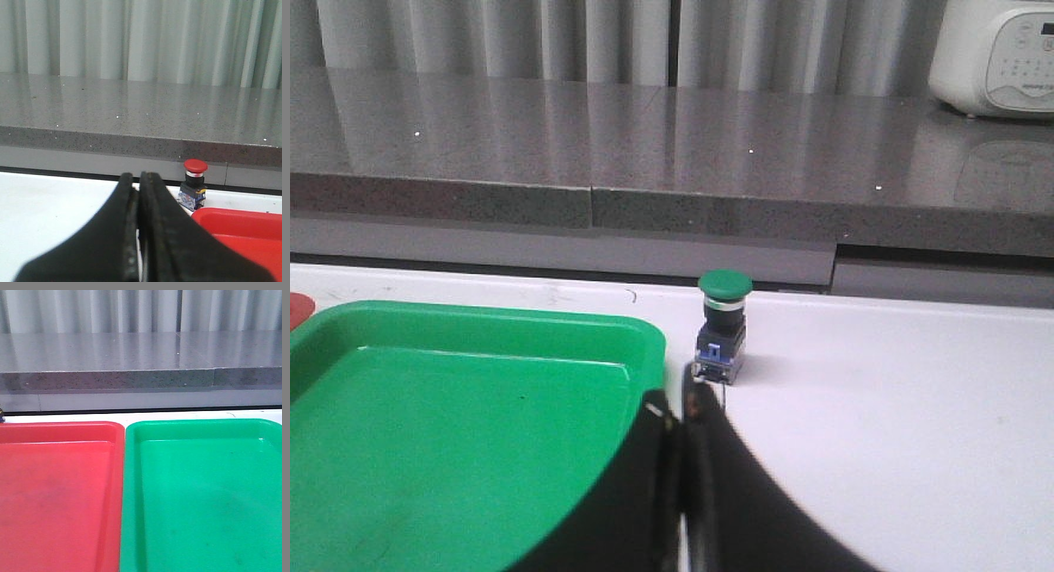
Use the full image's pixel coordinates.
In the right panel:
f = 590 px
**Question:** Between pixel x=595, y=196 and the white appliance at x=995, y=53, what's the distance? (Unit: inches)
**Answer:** 24.8 inches.

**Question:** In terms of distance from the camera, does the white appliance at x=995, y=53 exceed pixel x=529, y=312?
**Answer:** Yes.

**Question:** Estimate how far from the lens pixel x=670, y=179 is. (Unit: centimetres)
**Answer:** 56.1 centimetres.

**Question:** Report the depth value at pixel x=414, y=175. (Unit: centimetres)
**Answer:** 54.4 centimetres.

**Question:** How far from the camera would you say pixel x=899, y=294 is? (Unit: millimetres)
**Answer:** 560 millimetres.

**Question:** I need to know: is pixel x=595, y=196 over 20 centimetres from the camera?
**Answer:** Yes.

